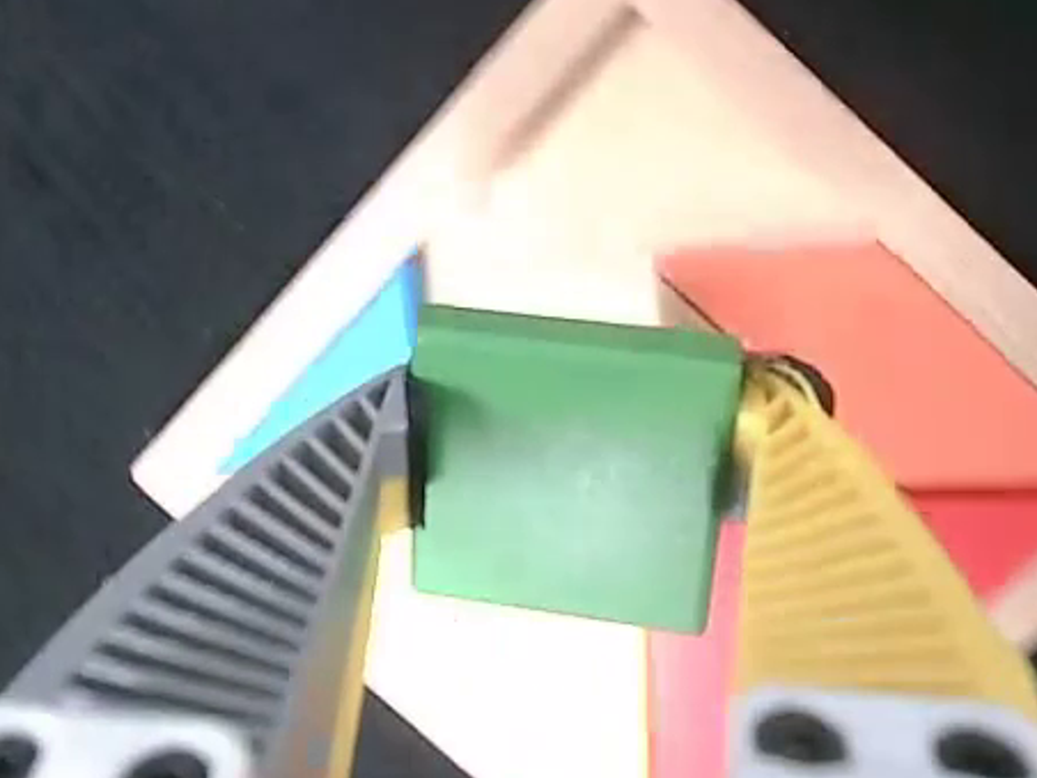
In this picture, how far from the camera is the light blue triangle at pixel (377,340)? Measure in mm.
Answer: 159 millimetres
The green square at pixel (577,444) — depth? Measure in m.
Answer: 0.121 metres
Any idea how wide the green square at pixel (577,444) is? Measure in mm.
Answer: 34 millimetres
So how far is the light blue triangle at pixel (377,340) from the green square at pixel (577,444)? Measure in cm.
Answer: 4.8 centimetres
